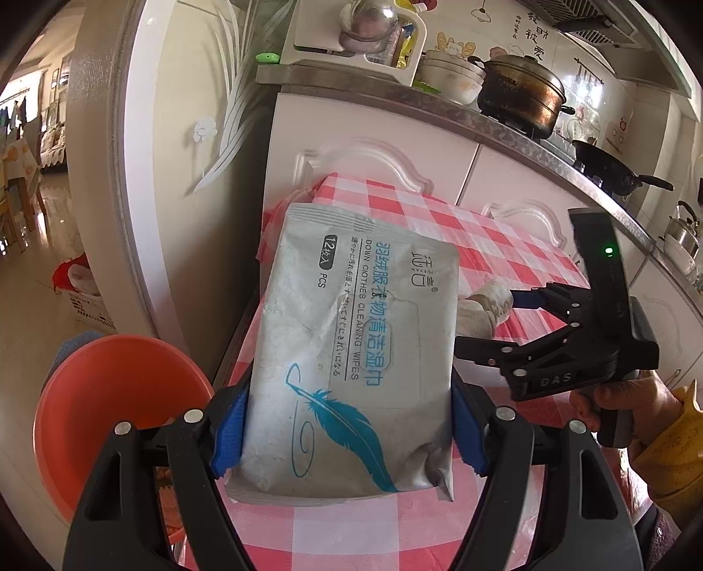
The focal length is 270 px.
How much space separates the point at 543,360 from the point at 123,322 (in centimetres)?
55.2

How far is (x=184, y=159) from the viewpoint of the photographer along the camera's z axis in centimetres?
33.6

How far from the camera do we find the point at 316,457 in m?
0.08

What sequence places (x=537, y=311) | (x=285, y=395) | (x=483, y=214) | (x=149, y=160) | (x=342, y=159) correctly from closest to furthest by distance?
(x=285, y=395), (x=149, y=160), (x=537, y=311), (x=342, y=159), (x=483, y=214)

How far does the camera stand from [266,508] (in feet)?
0.33

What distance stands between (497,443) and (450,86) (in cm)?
55.4

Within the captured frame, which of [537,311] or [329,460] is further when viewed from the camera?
[537,311]

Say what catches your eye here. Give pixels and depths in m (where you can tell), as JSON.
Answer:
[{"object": "orange basin", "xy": [110, 409]}, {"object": "red-and-white checked tablecloth", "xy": [505, 246], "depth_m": 0.423}]

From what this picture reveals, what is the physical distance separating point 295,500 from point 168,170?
1.412ft

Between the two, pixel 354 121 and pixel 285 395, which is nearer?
pixel 285 395

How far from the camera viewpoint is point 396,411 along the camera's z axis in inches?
3.64

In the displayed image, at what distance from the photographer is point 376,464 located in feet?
0.27

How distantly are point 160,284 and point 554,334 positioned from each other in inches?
17.64

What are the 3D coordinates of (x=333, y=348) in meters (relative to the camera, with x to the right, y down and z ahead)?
(-0.007, 0.023, 0.103)

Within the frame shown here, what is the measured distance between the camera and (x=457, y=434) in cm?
8.7

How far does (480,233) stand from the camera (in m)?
0.43

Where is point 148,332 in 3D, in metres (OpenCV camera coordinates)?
(-0.327, 0.067, 0.338)

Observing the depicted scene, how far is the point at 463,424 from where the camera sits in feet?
0.27
